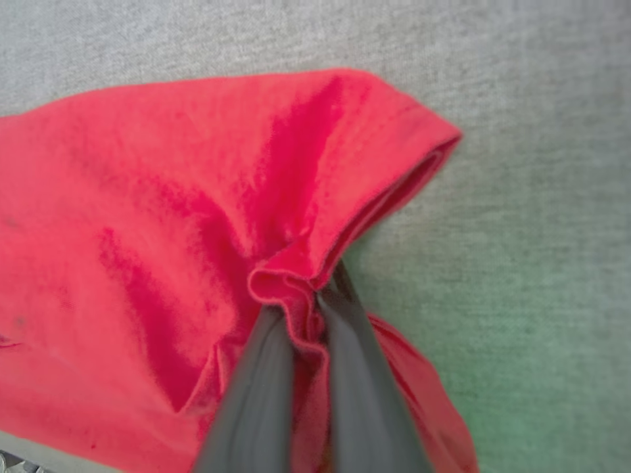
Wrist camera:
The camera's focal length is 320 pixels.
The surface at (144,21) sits 10.8 cm from the camera.
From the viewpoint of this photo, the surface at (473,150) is 8.2 cm away.
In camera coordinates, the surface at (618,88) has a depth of 7.2 cm.
